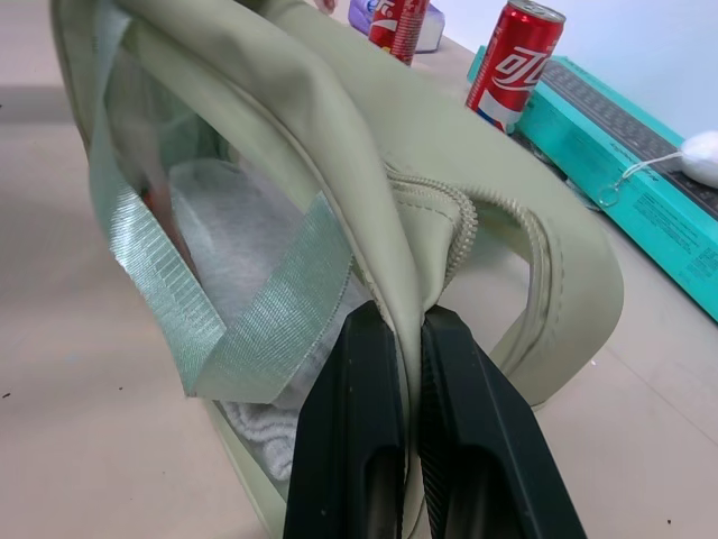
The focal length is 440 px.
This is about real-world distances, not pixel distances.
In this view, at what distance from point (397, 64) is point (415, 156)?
4.9 centimetres

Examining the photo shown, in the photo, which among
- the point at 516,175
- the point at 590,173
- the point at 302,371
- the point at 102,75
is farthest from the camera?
the point at 590,173

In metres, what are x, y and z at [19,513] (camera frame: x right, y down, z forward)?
(-0.129, 0.095, 0.170)

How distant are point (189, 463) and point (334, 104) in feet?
0.563

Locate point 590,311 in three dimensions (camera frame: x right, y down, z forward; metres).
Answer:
(0.059, 0.011, 0.110)

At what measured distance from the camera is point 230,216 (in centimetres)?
19.1

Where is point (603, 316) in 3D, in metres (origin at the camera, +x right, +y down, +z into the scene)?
(0.065, 0.012, 0.114)

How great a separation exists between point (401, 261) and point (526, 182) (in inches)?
1.86

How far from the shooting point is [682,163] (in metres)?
0.393

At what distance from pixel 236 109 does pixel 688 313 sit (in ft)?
1.243

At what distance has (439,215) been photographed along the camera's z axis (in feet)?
0.325

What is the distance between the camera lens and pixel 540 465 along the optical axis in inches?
2.36

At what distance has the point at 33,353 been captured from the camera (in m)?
0.216

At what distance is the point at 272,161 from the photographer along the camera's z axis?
0.393 feet

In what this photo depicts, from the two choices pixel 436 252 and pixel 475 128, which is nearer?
pixel 436 252

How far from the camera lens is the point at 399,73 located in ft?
0.484

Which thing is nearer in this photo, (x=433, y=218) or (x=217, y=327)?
(x=433, y=218)

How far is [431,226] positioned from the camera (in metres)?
0.098

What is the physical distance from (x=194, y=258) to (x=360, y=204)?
108mm

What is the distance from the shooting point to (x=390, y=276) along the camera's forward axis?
0.281 feet

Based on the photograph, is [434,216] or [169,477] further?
[169,477]

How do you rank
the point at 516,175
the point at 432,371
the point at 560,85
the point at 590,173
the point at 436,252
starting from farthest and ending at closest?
the point at 560,85, the point at 590,173, the point at 516,175, the point at 436,252, the point at 432,371

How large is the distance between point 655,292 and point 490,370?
361 mm
